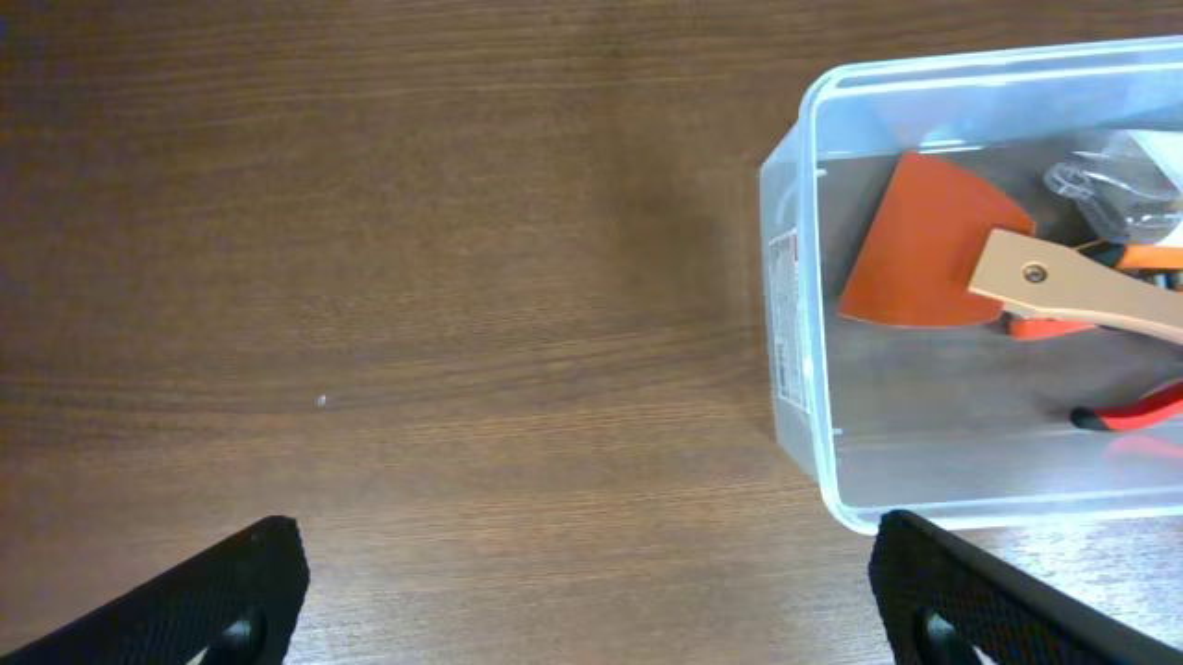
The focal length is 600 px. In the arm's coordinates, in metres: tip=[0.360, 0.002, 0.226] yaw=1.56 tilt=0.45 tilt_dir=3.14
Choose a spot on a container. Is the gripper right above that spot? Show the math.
Container: pixel (926, 431)
Where the gripper would land: (593, 395)
Offset right in the image: about 0.186 m
Offset up in the image: about -0.018 m
Image right, in the arm's axes = (cos(yaw), sin(yaw)) = (cos(1.56), sin(1.56)) = (0.011, 1.000)
Image up, in the arm's axes = (-sin(yaw), cos(yaw)) = (-1.000, 0.011)
Move = offset right * image right + offset up * image up = 0.186 * (0.011, 1.000) + (-0.018) * (-1.000, 0.011) = (0.020, 0.186) m
Goal = tip + move = (0.360, 0.002) + (0.020, 0.186) = (0.380, 0.188) m
Distance to move = sqrt(0.020^2 + 0.186^2) = 0.187 m
Lined up (within 0.02 m)? 0.187 >= 0.02, so no
